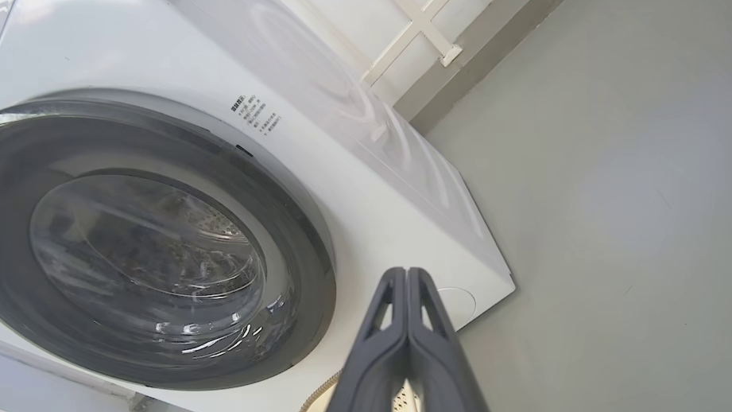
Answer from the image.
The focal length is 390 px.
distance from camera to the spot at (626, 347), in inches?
The depth is 16.8 in.
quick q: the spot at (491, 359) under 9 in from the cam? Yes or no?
no
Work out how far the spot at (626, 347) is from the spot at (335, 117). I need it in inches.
About 17.2 in, straight-line.
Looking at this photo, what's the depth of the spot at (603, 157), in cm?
61.4 cm from the camera.
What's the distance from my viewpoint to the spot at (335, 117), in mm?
Roughly 480 mm.
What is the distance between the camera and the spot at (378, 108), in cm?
Its depth is about 66.5 cm.
